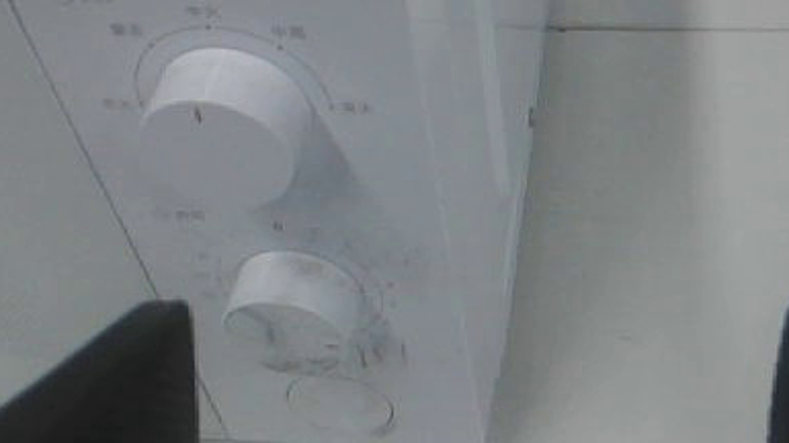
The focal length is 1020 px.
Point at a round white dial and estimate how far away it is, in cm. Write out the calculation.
Location: (226, 122)
Edges: (150, 102), (299, 154)
Span in pixels = √((299 - 150)² + (154 - 102)²) = 158 px
Actual span ≈ 3.5 cm
Distance from the camera = focal length · actual span / span in pixels = 1020 · 3.5 / 158 = 22.6 cm
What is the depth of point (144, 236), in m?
0.29
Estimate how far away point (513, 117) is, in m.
0.40
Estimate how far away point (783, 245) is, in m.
0.43
